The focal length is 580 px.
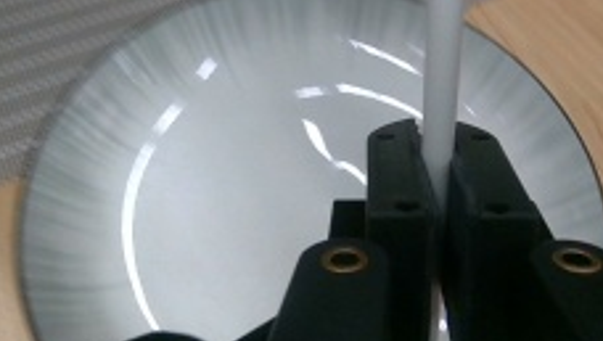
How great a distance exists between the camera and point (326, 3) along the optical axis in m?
0.22

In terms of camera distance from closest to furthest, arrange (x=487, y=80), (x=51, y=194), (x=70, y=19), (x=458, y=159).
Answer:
(x=458, y=159)
(x=51, y=194)
(x=487, y=80)
(x=70, y=19)

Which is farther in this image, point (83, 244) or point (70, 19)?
point (70, 19)

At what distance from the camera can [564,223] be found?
185mm

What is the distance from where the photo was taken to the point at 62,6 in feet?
0.85

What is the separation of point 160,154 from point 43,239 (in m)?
0.05

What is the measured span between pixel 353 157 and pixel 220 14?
0.237 ft

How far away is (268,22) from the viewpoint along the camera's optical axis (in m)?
0.22

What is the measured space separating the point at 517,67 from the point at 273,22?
0.09 metres

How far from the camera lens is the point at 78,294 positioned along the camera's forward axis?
17.3 cm

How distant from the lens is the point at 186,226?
20.0 cm

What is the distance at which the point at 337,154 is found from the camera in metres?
0.22

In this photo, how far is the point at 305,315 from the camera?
0.209 ft

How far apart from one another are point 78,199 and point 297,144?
76mm

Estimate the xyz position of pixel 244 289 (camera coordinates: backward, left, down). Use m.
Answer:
(-0.192, 0.018, 0.038)

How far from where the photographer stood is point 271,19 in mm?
222

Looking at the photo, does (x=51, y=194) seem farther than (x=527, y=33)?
No

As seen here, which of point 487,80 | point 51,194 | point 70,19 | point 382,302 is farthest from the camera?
point 70,19

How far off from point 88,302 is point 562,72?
0.22m

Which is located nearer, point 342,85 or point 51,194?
point 51,194

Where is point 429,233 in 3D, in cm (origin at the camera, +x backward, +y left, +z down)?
(-7.8, -1.8, 0.9)

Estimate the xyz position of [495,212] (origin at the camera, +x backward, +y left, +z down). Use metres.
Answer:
(-0.078, -0.027, 0.006)
